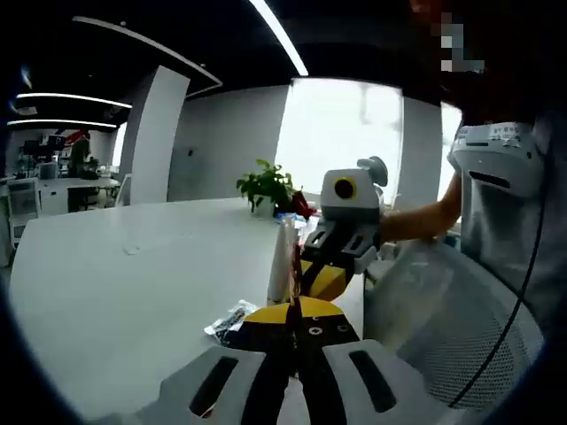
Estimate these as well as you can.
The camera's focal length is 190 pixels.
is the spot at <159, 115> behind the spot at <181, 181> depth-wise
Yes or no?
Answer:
No
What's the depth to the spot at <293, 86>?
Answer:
2.47 m
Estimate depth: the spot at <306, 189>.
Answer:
2.59 m
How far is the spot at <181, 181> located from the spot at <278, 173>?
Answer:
2.80 m
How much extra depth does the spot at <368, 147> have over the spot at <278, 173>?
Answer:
1.12 m
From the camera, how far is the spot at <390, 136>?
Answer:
2.16 m
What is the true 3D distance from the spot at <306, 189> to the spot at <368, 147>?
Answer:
1.05 m
